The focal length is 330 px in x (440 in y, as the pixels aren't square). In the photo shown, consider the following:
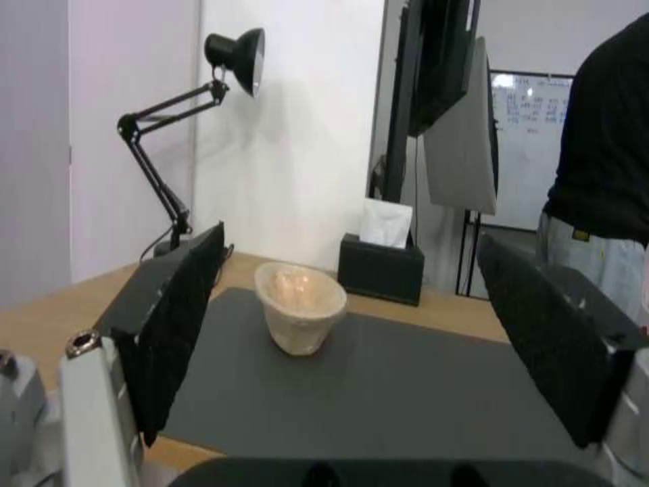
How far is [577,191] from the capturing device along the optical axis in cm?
120.6

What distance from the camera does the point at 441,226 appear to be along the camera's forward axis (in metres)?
2.93

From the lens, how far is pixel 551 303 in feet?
0.30

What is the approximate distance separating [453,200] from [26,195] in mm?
1950

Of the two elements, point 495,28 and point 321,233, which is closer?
point 321,233

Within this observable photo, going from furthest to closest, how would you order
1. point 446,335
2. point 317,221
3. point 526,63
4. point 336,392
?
point 526,63
point 317,221
point 446,335
point 336,392

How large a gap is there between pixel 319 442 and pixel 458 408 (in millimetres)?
198

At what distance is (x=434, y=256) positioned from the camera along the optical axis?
297.0 centimetres

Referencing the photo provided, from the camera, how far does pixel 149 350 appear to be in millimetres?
85

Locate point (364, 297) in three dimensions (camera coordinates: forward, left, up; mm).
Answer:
(772, -98, -92)

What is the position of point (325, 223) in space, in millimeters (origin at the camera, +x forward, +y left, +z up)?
(935, -7, 46)

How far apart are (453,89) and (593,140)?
2.343ft

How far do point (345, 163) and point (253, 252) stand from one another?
1.091ft

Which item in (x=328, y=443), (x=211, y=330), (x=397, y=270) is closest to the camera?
(x=328, y=443)

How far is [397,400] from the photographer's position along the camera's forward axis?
43.2 cm

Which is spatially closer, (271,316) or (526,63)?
(271,316)

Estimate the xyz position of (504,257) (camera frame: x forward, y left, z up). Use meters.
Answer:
(0.111, -0.062, -0.003)

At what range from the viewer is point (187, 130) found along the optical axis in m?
0.95

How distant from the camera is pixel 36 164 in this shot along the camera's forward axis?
0.90 meters

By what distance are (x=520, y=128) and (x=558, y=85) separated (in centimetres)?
33.5

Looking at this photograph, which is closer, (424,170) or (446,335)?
(446,335)

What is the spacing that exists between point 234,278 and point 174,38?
563mm

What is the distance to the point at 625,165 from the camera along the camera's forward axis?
109.5 centimetres
